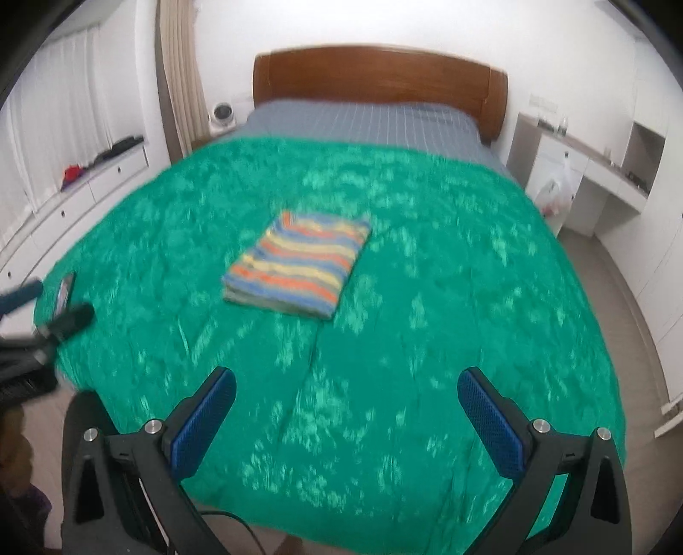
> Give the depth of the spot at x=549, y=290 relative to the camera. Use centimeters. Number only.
41.7
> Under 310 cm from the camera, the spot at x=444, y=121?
Yep.
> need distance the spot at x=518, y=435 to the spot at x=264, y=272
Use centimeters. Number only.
40.7
